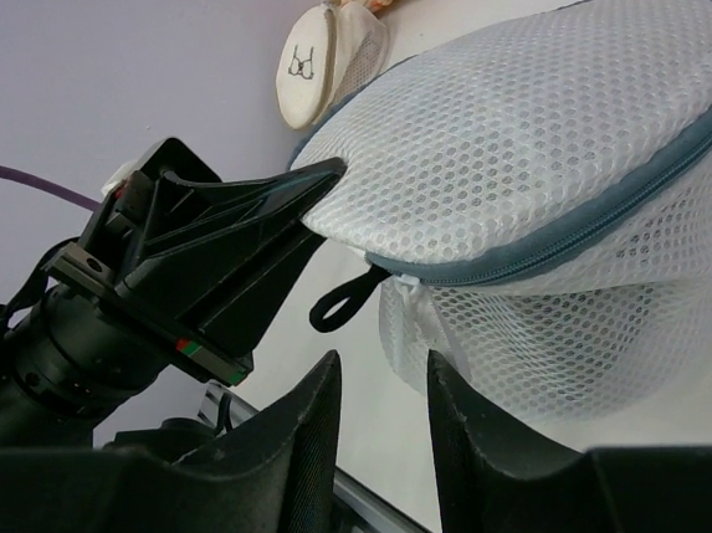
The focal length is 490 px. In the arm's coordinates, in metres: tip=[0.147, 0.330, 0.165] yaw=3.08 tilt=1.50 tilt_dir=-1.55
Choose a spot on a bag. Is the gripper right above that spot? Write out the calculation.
Bag: pixel (539, 182)
Going straight down, the gripper lands at: (632, 454)
Offset right in the picture: about 0.064 m, ignoring height (the point only appears left of the landing spot because of the viewpoint)
Offset up in the picture: about 0.024 m
Picture right, in the arm's axes = (cos(yaw), sin(yaw)) = (cos(3.08), sin(3.08)) = (-0.998, 0.062)
Picture up, in the arm's axes = (-sin(yaw), cos(yaw)) = (-0.062, -0.998)
Move = offset right * picture right + offset up * picture up = 0.064 * (-0.998, 0.062) + 0.024 * (-0.062, -0.998) = (-0.065, -0.020) m
Target = tip + move = (0.147, 0.330) + (-0.065, -0.020) = (0.082, 0.310) m
Length of the move = sqrt((-0.065)^2 + (-0.020)^2) = 0.068 m
Lined up (within 0.02 m)? 0.068 >= 0.02, so no
